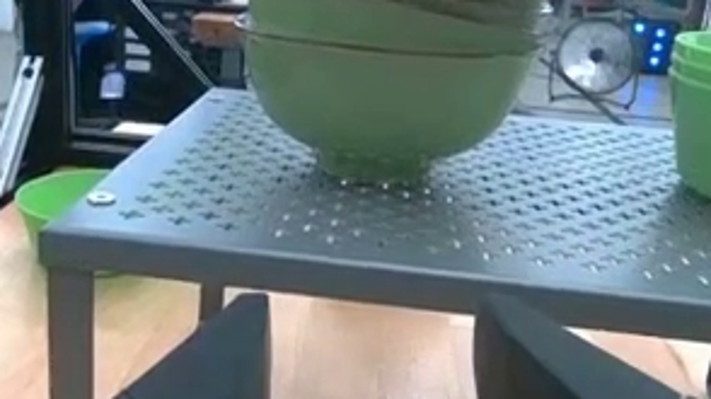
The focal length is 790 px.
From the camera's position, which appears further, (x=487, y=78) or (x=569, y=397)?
(x=487, y=78)

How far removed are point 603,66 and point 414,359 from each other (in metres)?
3.22

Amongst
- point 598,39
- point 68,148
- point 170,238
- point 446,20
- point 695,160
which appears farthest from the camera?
point 598,39

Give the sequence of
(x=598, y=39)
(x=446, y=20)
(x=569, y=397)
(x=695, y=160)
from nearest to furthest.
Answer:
1. (x=569, y=397)
2. (x=446, y=20)
3. (x=695, y=160)
4. (x=598, y=39)

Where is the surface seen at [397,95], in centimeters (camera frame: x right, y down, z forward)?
(1.4, -3.7, 28.6)

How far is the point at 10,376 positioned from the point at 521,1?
1.131 ft

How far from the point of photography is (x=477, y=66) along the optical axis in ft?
0.95

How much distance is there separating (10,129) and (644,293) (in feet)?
2.24

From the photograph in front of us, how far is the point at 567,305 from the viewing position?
0.755 ft

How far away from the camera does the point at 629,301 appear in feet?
0.75

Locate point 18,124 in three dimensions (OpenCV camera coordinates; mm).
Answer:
(-337, -75, 761)

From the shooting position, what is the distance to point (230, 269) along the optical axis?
0.758ft

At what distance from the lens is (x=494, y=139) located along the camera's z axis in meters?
0.40

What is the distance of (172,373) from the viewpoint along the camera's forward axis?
79mm

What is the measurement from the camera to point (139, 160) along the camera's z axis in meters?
0.31

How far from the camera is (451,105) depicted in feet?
0.96

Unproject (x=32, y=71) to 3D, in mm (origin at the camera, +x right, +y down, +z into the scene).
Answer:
(-329, -131, 778)

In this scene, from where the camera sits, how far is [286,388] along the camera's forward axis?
1.524ft

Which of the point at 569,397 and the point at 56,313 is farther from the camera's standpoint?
the point at 56,313

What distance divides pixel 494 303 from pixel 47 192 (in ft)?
1.95

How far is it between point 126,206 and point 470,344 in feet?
1.10

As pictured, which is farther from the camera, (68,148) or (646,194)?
(68,148)

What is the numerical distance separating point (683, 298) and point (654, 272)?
0.02 m
